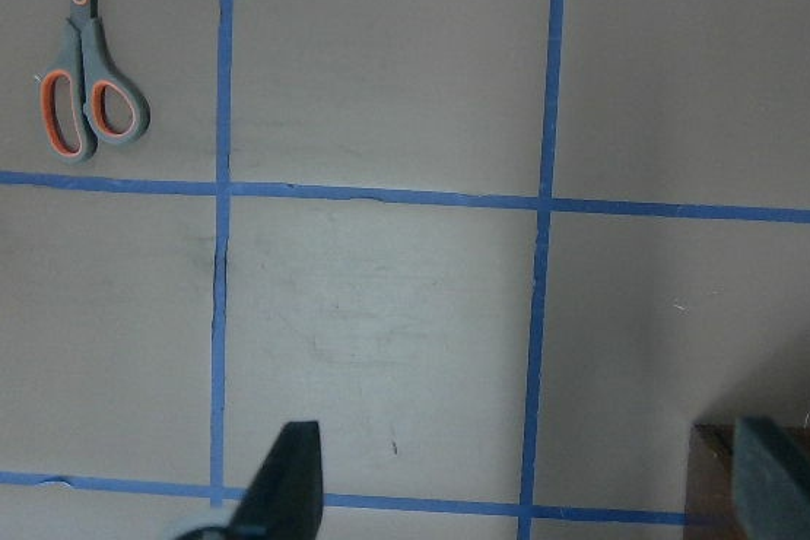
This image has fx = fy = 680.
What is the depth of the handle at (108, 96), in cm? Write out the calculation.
True size ≈ 7.5 cm
Edges: (83, 52), (133, 139)
Size in the image = √((133 - 83)² + (139 - 52)²) = 100 px
Distance = focal length × true size / size in the image = 680 × 7.5 / 100 = 51.0 cm
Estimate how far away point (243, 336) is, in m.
0.517
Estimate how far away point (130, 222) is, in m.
0.513
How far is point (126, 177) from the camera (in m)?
0.511
